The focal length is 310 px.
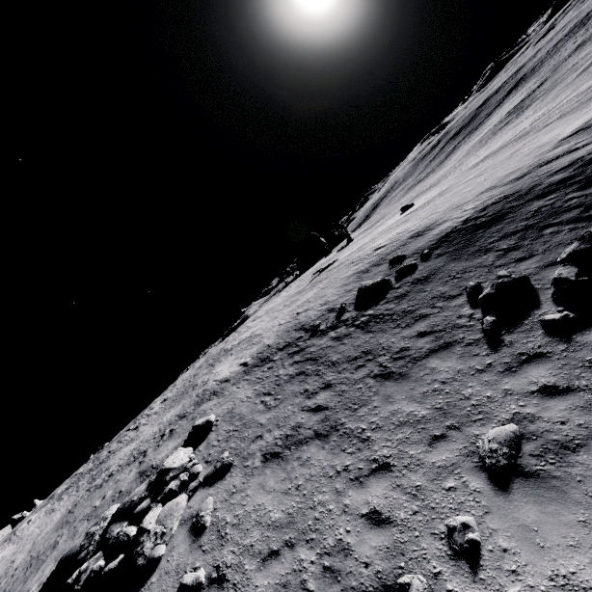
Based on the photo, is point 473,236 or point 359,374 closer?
point 359,374

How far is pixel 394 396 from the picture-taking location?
8416mm

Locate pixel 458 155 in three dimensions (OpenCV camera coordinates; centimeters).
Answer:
(2935, -2533, 5605)

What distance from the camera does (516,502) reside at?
4.84m

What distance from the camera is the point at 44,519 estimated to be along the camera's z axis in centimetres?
1816

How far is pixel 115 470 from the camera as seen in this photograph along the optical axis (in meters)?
17.2

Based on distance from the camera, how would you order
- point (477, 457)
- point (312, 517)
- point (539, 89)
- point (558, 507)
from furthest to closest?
point (539, 89) > point (312, 517) > point (477, 457) > point (558, 507)

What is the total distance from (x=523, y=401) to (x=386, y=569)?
13.2ft

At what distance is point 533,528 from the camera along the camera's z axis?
176 inches

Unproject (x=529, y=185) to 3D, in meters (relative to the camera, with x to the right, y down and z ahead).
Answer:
(10.99, -5.18, 14.61)

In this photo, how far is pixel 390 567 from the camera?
5049 millimetres

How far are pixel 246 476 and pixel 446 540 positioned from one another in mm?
5791

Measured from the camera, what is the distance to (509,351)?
7477mm

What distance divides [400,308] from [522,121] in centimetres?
3773

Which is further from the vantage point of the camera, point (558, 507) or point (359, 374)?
point (359, 374)

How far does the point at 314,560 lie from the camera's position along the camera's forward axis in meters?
5.84

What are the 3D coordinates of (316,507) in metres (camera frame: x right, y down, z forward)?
(0.45, 4.67, 6.82)

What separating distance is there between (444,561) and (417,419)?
2.90 m

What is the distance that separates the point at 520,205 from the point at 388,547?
46.6ft

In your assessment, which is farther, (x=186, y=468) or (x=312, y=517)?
(x=186, y=468)

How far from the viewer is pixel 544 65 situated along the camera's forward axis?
2168 inches

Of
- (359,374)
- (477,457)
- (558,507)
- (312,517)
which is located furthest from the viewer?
(359,374)

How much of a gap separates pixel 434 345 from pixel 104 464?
23231 millimetres
